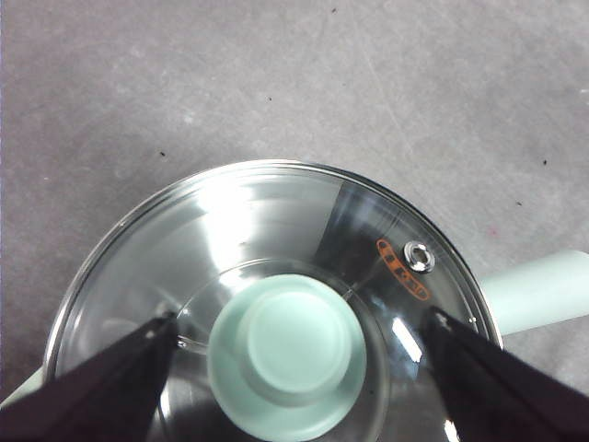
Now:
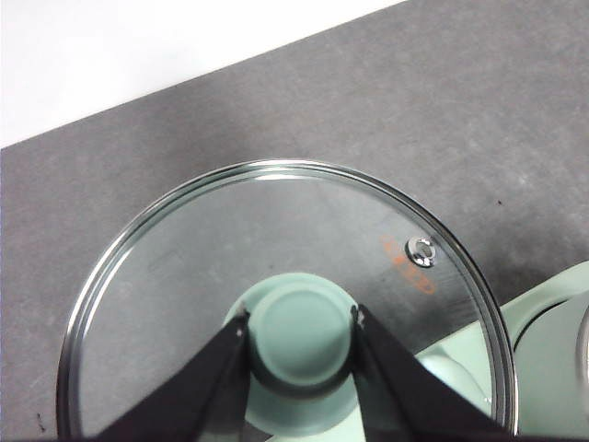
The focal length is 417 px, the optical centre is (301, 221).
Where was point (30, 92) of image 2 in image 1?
out of view
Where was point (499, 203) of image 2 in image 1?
[161, 154]
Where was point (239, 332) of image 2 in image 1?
on the gripper
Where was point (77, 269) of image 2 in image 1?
out of view
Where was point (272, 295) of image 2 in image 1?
moved
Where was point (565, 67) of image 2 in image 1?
out of view
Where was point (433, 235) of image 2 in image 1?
moved
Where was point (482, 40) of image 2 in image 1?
out of view
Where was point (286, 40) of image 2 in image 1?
out of view
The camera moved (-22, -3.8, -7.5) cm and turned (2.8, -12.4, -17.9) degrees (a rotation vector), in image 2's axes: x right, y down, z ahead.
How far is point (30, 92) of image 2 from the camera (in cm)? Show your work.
Same point in image 1: out of view, so can't triangulate
Depth ≈ 39.3 cm
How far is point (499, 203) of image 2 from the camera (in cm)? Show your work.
Same point in image 1: (161, 154)
Lens distortion: small
With the camera's turn undone = (161, 154) rotated by (-2.8, 12.4, 17.9) degrees = (278, 153)
Disparity in x = 278 - 499 = -221 px
Pixels from centre = 278 - 301 = -23 px
Depth = (focal length · move right - pixels from centre · move ahead) / disparity = (417 · (-22) - (-23) · (-7.5)) / (-221) = (-9174 - 172.5) / (-221) = -9346.5 / (-221) = 42.3 cm
